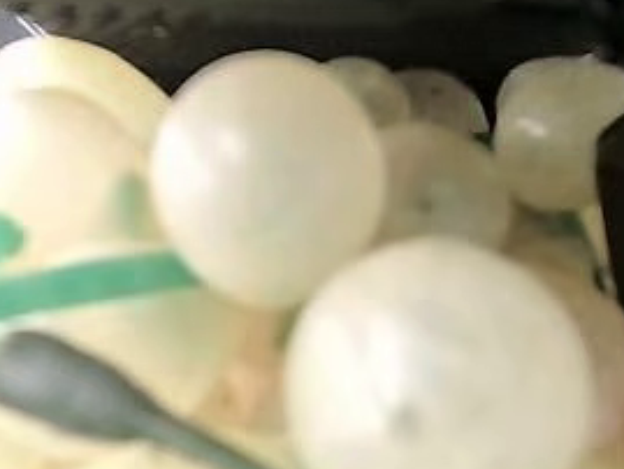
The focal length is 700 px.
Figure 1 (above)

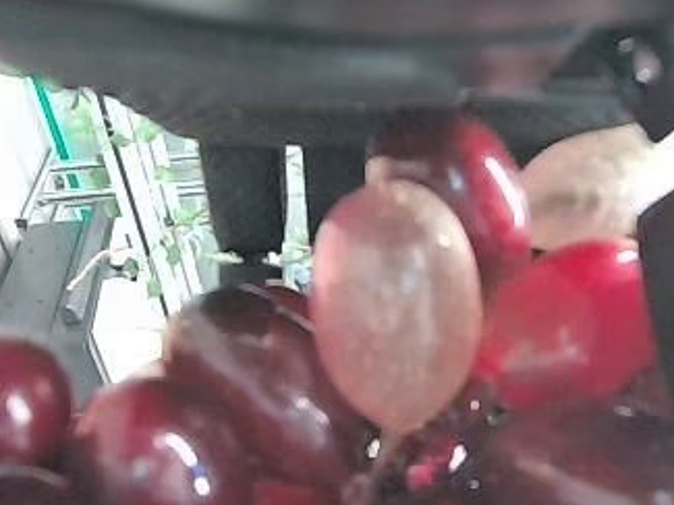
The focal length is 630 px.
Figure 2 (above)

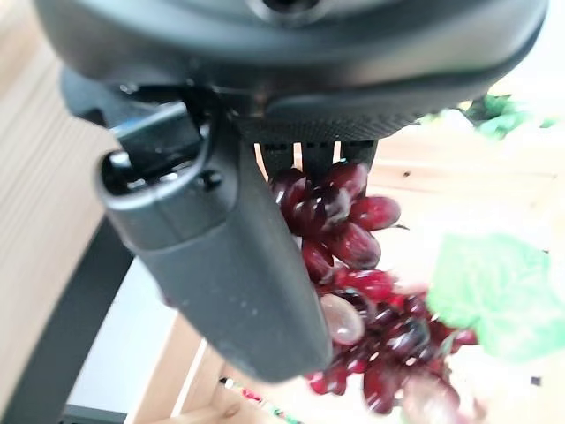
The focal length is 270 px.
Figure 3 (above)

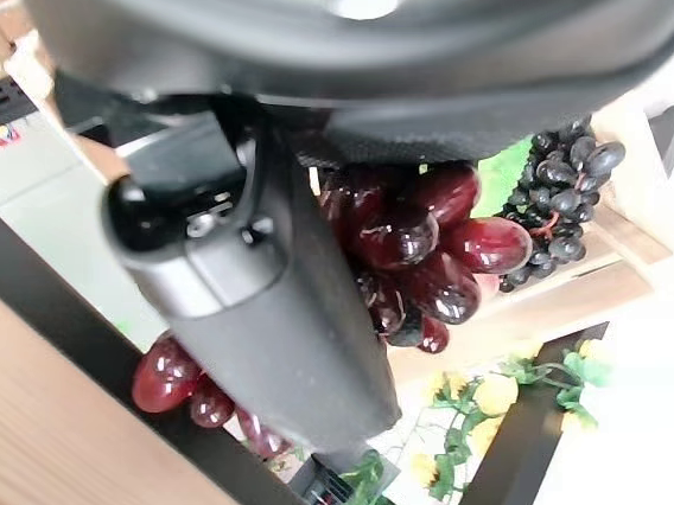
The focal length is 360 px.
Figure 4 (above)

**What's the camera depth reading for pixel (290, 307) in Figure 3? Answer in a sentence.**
Along the camera's viewing axis, pixel (290, 307) in Figure 3 is 67 millimetres out.

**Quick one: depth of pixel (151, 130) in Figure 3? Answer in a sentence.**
The camera is separated from pixel (151, 130) in Figure 3 by 50 millimetres.

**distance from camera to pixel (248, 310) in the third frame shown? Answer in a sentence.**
The camera sees pixel (248, 310) in the third frame shown at a depth of 63 millimetres.

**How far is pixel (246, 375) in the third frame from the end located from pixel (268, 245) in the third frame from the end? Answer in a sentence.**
The Euclidean distance from pixel (246, 375) in the third frame from the end to pixel (268, 245) in the third frame from the end measures 66 millimetres.

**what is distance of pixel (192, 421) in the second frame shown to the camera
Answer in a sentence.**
The scene depth at pixel (192, 421) in the second frame shown is 74 millimetres.

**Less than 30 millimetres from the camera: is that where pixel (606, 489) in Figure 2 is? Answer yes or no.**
No.

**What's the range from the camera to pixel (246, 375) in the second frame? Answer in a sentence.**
Pixel (246, 375) in the second frame appears at a camera distance of 77 millimetres.

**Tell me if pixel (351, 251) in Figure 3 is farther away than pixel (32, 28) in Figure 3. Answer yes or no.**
No.

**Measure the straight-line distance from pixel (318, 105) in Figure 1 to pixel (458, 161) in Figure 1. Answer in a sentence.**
A string stretched from pixel (318, 105) in Figure 1 to pixel (458, 161) in Figure 1 would measure 26 millimetres.

